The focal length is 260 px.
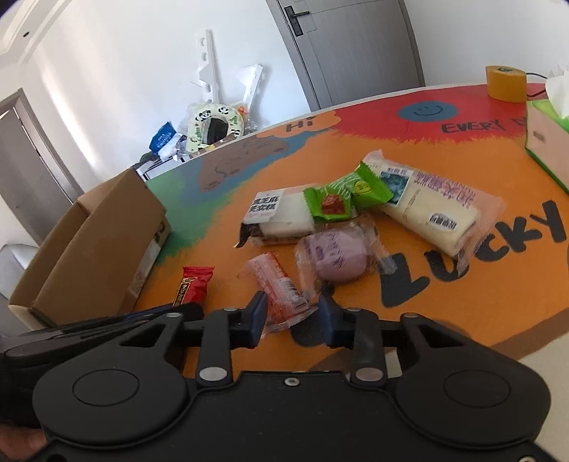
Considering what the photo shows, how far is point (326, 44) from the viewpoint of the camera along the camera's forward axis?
1.408 metres

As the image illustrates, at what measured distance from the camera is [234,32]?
134.9cm

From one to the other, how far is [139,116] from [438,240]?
7.534 ft

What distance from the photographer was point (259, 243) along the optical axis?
226 millimetres

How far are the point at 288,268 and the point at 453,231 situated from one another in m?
0.123

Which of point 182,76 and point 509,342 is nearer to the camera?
point 509,342

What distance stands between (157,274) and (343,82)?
1783 mm

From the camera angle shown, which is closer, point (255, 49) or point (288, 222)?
point (288, 222)

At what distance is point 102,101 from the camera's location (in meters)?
1.621

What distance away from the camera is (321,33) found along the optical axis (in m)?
1.353

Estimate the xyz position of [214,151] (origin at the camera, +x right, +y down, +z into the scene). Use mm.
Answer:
(-156, -169, 504)

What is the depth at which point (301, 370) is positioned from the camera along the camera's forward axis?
142mm

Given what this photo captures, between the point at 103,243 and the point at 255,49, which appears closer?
the point at 103,243

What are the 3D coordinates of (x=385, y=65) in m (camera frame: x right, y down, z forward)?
(0.638, -1.154, 1.468)

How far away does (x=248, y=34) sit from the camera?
1.366 meters

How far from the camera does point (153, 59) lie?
4.713 ft

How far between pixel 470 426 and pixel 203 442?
2.03 inches

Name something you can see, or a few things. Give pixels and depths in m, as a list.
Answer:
- orange packet (281, 288): 0.153 m
- bench (462, 302): 0.131 m
